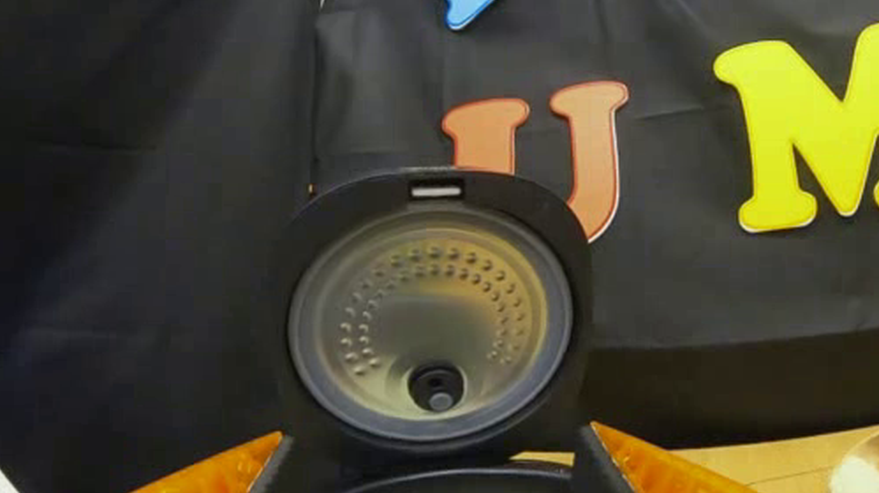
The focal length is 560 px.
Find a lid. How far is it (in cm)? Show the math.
Position in the image: (427, 317)
Endpoints: (272, 329), (588, 302)
Size in pixels = √((588 - 272)² + (329 - 302)²) = 317 px
Actual size ≈ 20.9 cm
Depth = focal length × actual size / size in pixels = 560 × 20.9 / 317 = 36.9 cm
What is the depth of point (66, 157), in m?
0.72
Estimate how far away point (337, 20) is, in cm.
108.6
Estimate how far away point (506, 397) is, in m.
0.38
